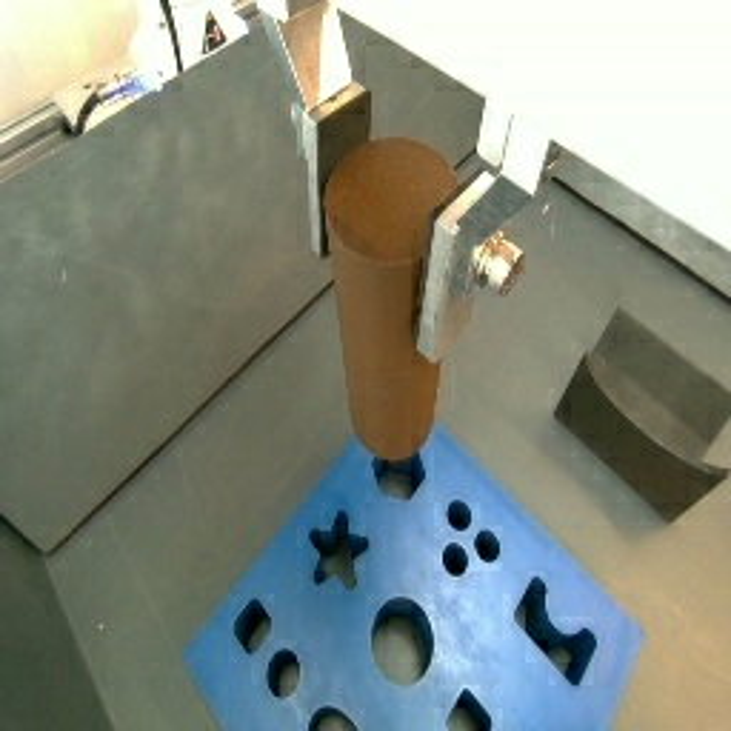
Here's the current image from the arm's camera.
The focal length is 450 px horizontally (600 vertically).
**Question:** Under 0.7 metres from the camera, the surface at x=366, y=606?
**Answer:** yes

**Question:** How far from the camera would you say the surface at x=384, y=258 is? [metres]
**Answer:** roughly 0.125 metres

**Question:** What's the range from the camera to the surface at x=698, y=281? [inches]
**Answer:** roughly 20.2 inches

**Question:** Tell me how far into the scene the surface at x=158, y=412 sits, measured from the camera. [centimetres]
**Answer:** roughly 42.6 centimetres

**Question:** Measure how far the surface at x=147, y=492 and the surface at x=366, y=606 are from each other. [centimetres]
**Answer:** roughly 22.6 centimetres

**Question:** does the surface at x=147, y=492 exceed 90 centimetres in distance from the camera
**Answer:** no

